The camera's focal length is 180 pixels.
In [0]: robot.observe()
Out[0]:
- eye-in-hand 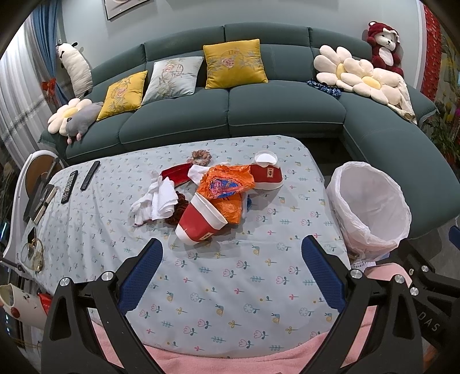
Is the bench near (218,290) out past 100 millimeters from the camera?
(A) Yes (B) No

(A) Yes

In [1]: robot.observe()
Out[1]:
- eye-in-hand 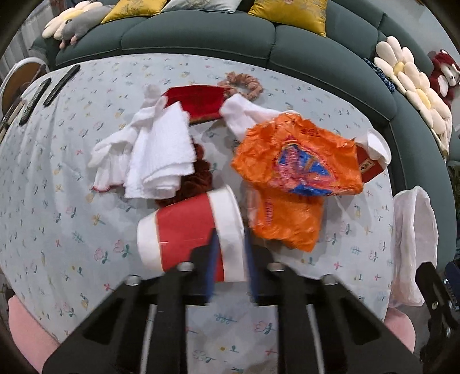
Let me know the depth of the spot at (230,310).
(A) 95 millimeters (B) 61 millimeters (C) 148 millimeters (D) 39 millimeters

(C) 148 millimeters

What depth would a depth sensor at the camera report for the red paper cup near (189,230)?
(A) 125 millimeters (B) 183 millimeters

(A) 125 millimeters

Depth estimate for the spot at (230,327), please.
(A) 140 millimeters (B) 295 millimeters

(A) 140 millimeters

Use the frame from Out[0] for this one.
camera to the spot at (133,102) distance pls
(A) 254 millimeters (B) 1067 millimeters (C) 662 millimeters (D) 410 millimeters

(B) 1067 millimeters

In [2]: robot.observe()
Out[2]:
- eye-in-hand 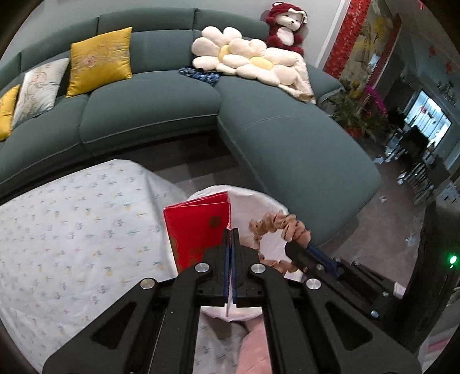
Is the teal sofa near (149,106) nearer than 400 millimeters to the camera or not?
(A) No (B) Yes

(A) No

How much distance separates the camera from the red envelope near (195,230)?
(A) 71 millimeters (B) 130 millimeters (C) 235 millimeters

(B) 130 millimeters

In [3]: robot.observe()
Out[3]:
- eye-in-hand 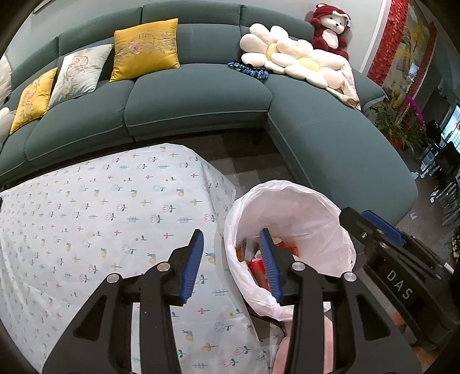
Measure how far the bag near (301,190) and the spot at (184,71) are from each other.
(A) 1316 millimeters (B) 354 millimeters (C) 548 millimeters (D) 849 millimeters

(D) 849 millimeters

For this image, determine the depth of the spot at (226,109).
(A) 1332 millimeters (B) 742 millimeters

(B) 742 millimeters

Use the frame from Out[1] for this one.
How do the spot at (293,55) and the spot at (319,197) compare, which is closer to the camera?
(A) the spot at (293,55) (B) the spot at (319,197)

(B) the spot at (319,197)

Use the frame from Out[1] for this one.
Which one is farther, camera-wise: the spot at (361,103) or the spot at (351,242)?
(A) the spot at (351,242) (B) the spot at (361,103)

(B) the spot at (361,103)

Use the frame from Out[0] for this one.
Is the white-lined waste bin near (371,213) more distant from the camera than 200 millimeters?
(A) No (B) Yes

(B) Yes

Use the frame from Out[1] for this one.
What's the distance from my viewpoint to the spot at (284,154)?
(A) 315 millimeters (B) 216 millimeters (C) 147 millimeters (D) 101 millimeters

(C) 147 millimeters

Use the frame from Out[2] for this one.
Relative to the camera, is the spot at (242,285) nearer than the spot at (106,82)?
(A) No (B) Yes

(B) Yes

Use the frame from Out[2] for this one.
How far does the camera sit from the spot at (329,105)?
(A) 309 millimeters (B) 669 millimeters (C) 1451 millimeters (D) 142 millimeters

(C) 1451 millimeters

